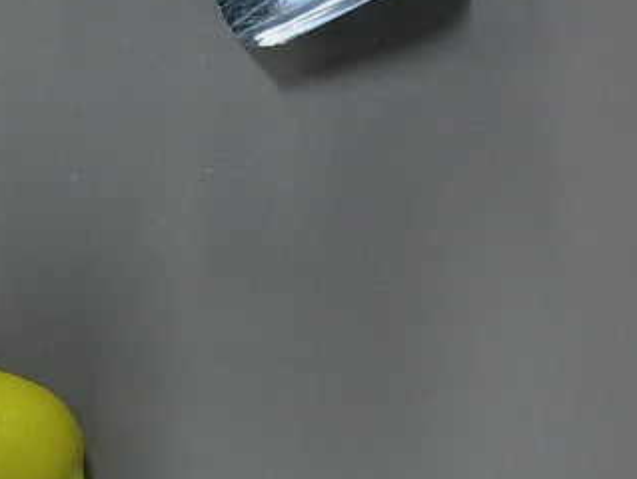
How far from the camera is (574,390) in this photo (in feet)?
1.50

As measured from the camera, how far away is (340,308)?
46.5 cm

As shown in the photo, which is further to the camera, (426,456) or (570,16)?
(570,16)

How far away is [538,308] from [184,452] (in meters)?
0.19

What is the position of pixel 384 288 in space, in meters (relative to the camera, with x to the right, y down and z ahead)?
(0.033, 0.024, 0.467)

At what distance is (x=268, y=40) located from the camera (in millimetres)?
470

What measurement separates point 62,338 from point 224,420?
0.09 metres

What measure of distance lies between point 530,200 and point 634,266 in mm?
60

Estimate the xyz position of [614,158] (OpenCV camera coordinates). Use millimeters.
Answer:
(151, -42, 477)

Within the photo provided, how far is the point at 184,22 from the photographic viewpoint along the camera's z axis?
0.49 m

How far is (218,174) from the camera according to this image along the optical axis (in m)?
0.48

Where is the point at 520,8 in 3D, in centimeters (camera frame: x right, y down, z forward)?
(10.7, -12.3, 48.9)

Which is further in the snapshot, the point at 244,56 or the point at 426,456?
the point at 244,56

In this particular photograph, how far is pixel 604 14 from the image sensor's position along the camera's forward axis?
0.49m

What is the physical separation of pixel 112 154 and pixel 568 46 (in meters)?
0.24

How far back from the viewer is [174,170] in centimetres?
47.7

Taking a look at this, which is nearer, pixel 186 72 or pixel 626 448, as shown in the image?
pixel 626 448

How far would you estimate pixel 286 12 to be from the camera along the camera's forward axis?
1.547ft

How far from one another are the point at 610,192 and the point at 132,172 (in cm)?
24.5

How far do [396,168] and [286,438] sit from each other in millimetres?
146

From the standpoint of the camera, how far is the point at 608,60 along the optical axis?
0.48 meters
